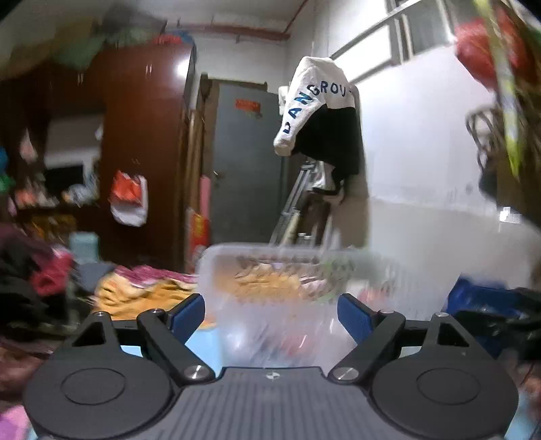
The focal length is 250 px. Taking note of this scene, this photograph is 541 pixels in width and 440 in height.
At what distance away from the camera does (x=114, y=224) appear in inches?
79.32

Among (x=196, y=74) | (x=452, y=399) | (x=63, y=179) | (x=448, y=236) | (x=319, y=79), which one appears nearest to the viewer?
(x=452, y=399)

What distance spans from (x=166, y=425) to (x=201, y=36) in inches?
132.63

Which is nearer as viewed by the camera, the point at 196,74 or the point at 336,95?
the point at 336,95

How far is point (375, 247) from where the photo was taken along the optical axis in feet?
3.771

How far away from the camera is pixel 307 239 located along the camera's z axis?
5.248 feet

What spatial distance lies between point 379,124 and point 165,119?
1.787 metres

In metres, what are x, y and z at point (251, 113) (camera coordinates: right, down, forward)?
(-0.205, -1.339, 2.399)

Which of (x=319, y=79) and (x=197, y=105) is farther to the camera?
(x=197, y=105)

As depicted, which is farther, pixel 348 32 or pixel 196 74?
pixel 196 74

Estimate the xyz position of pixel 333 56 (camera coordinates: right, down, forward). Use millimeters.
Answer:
(368, -1077, 1147)

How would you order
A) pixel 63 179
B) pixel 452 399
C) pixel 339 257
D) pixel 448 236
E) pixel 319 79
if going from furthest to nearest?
pixel 63 179 > pixel 319 79 > pixel 448 236 > pixel 339 257 > pixel 452 399

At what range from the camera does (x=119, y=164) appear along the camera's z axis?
192.1 cm

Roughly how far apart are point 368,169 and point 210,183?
1720 mm

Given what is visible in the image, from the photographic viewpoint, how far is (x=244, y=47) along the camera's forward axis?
7.712ft

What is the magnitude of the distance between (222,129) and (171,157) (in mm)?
644

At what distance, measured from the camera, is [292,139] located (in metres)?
1.095

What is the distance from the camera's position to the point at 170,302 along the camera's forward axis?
0.929 m

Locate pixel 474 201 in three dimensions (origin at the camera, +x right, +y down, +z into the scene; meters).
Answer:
(0.652, -0.127, 0.605)

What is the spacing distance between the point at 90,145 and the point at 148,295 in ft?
7.715

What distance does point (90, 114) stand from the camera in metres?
2.007

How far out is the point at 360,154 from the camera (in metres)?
1.247

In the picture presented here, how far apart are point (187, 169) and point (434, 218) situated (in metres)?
2.229
